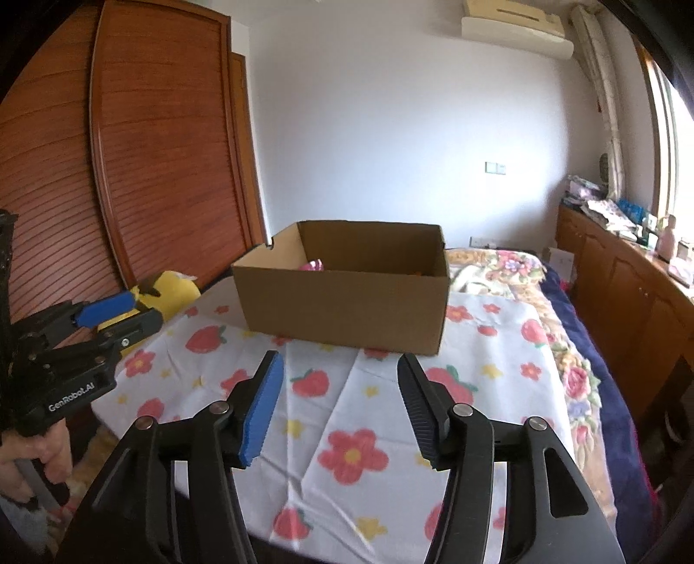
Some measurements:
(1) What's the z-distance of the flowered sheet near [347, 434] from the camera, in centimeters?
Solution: About 25.2 cm.
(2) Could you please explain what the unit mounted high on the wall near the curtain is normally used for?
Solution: It looks like an air conditioner, which is normally used to cool or heat a room.
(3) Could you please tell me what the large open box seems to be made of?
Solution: It seems to be made of brown cardboard.
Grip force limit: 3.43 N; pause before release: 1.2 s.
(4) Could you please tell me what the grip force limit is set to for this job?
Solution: The grip force limit is set to 3.43 N.
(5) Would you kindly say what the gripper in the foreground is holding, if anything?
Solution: The gripper in the foreground does not appear to be holding anything, as its jaws are open and empty.
